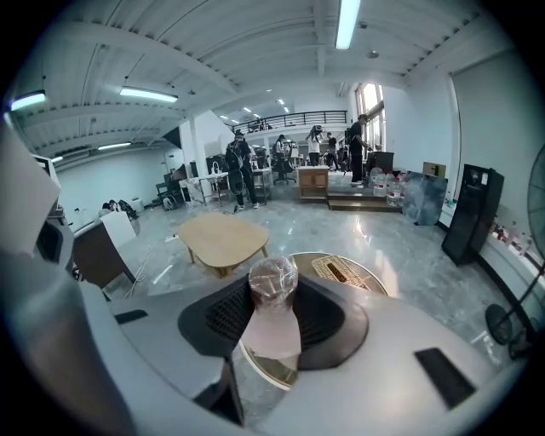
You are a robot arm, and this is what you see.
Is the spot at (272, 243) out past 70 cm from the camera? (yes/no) yes
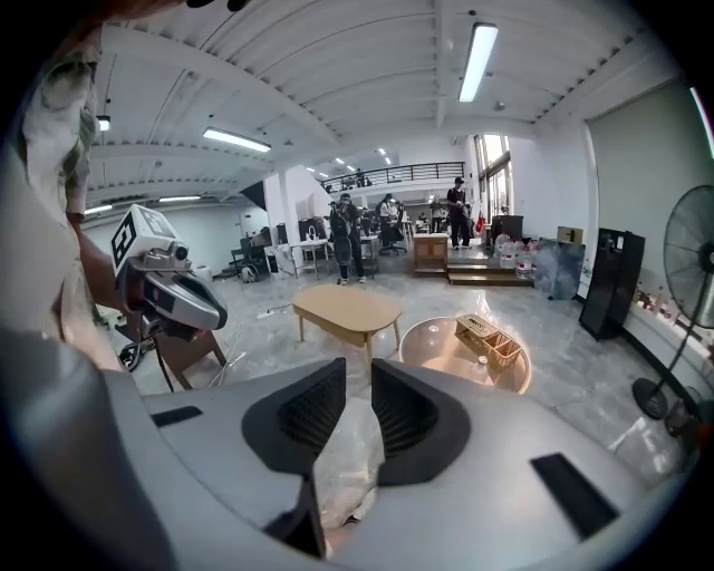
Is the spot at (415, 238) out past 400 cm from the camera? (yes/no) no
